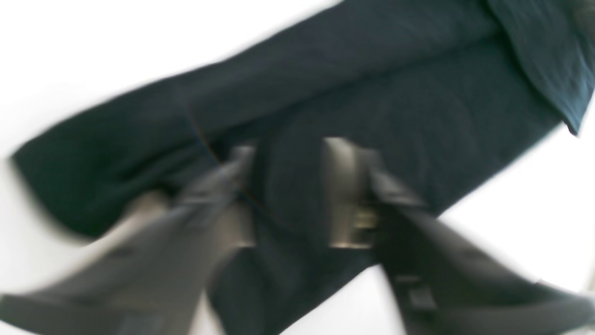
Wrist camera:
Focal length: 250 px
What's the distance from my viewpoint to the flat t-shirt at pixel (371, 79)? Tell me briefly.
16.8 centimeters, roughly.
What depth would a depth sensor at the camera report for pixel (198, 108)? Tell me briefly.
Approximately 14.0 centimeters.
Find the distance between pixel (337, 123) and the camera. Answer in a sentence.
The depth is 16.1 centimeters.
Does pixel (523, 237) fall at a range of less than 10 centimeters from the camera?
No
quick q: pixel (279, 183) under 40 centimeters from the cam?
Yes
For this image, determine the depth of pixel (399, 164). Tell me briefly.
Looks like 16.9 centimeters.
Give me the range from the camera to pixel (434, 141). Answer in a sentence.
It's 17.5 centimeters away.
